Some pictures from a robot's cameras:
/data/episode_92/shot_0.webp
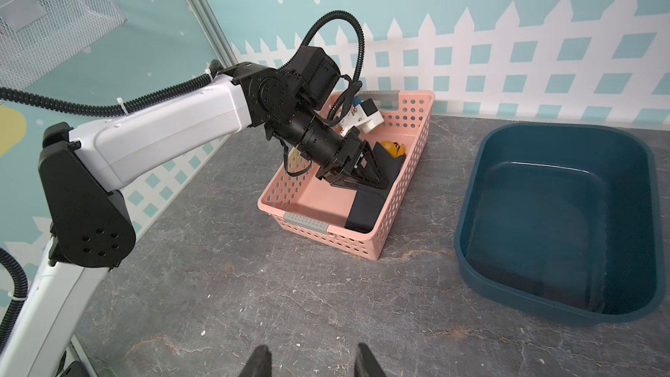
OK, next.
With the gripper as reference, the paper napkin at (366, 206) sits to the right.
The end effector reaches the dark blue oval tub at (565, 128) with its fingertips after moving 13.4 inches right, 1.4 inches up and 11.2 inches forward.
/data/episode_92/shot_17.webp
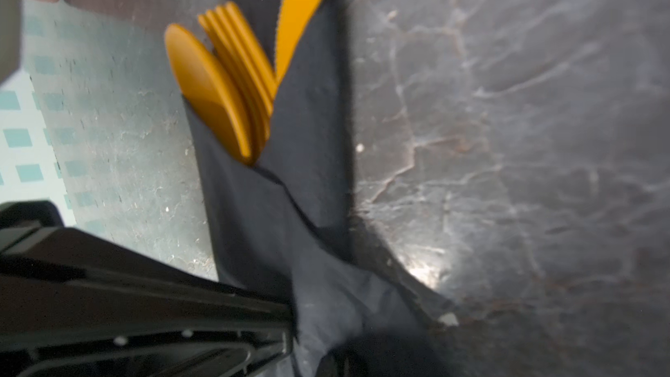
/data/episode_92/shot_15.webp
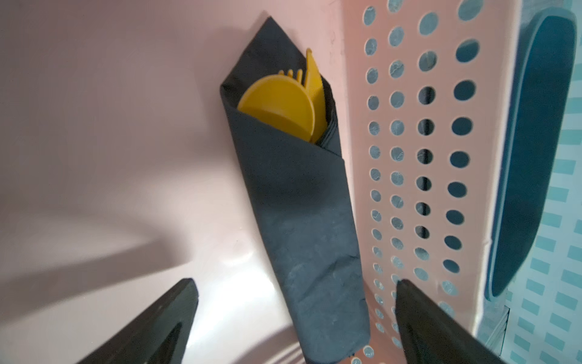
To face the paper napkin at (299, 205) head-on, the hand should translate 0.2 inches right and 1.0 inches up.
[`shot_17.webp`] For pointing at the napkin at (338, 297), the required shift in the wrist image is up.
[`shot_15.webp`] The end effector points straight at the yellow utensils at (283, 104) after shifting 0.2 inches left and 2.9 inches up.
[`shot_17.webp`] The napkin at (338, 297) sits 3.3 inches from the camera.
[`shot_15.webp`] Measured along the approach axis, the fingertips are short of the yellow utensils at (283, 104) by 1.5 inches.
